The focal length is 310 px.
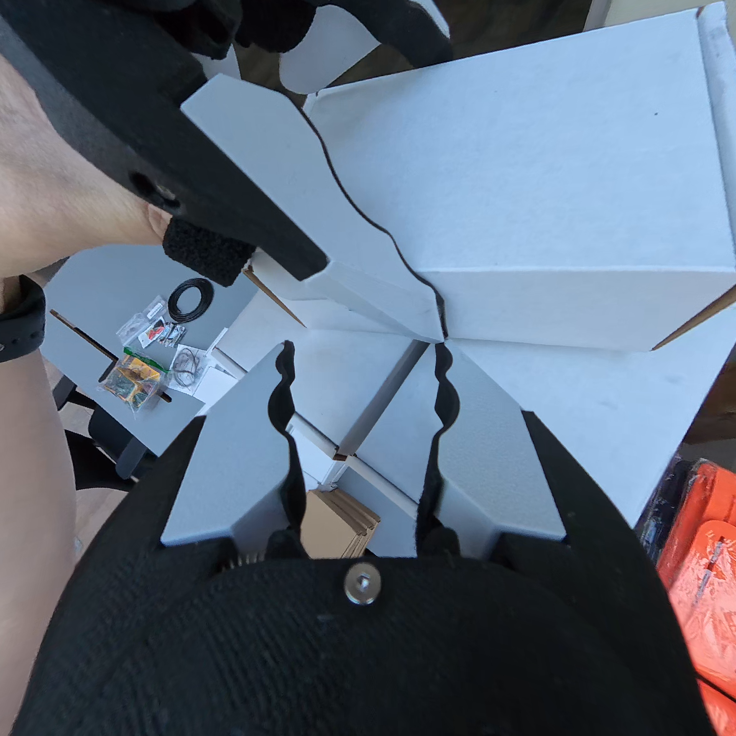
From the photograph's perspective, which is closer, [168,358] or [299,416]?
[299,416]

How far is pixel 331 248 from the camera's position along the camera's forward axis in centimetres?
8.0

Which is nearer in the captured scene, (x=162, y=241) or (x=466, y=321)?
(x=162, y=241)

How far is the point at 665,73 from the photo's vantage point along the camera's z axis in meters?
0.098

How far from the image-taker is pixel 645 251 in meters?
0.083

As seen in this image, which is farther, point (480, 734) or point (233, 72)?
point (233, 72)

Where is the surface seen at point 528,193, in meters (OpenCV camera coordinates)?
(0.051, -0.056, 0.098)

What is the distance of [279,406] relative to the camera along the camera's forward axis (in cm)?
10.0

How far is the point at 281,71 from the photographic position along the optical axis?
0.132m

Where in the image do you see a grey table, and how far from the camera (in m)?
(107, 287), 1.393 m

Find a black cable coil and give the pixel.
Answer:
(190, 299)

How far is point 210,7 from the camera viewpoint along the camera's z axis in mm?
64

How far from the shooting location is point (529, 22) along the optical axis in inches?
96.94

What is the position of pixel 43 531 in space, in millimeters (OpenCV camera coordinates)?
(-212, 107, 201)

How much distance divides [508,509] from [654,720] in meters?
0.031

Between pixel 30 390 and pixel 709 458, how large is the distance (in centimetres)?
204.0

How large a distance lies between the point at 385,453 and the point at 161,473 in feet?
0.285

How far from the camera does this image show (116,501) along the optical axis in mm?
1913

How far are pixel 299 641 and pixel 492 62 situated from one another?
188 millimetres
